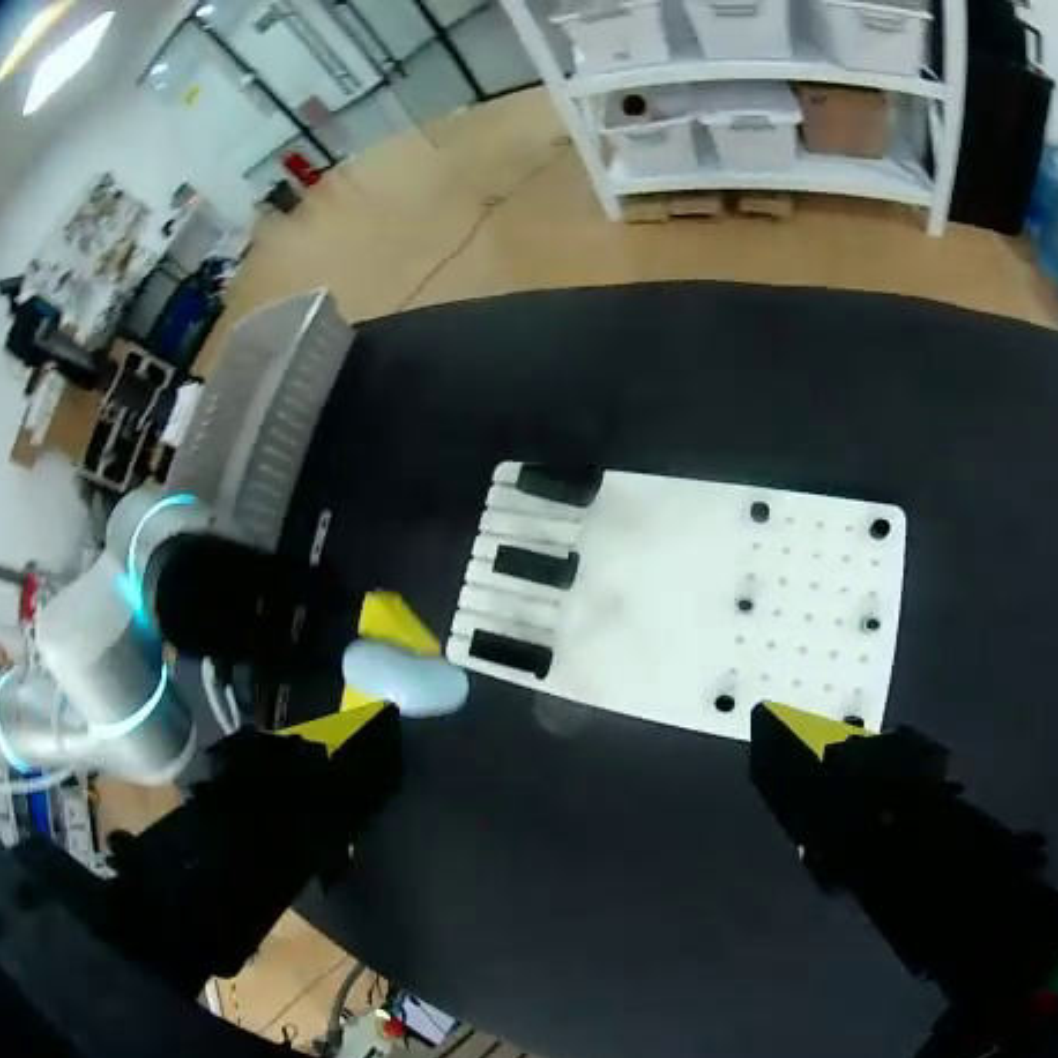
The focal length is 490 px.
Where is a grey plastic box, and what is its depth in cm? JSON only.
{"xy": [266, 405], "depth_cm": 41.0}
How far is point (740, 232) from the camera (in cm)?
128.9
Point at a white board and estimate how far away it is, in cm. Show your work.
Pixel: (645, 601)
Edge pixels: (660, 722), (694, 480)
Size in pixels = √((694 − 660)² + (722 − 480)²) = 244 px
True size ≈ 15.8 cm
Depth = focal length × true size ÷ size in pixels = 490 × 15.8 ÷ 244 = 31.7 cm
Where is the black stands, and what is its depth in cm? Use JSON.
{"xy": [539, 567], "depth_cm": 31.5}
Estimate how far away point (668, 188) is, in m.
1.279
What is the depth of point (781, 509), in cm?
29.6
